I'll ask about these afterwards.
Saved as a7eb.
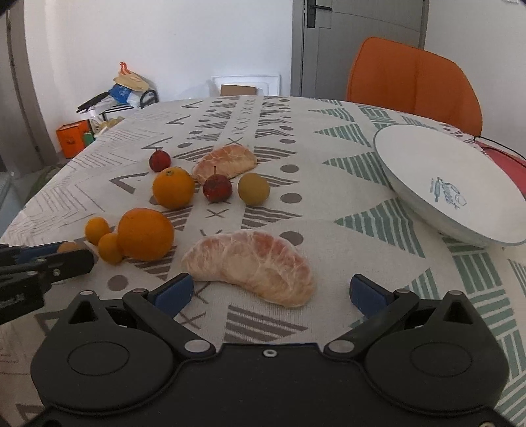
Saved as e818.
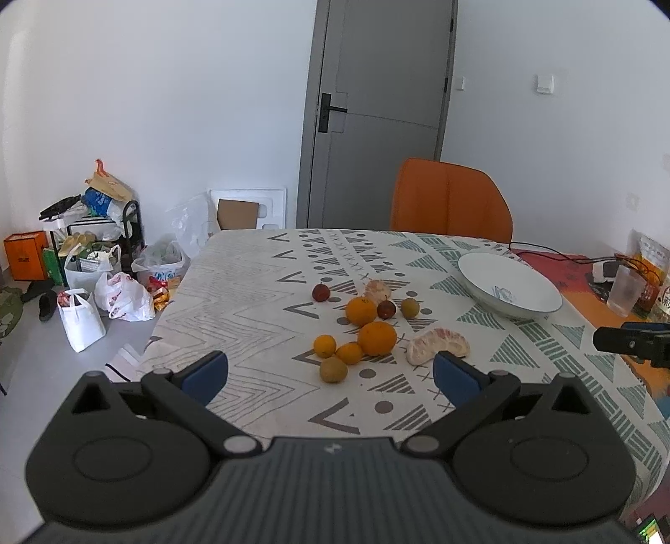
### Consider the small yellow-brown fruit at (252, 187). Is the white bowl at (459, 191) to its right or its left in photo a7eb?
right

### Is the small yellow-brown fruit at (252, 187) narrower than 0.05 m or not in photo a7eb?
yes

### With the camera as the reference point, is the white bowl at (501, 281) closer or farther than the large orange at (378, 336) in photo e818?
farther

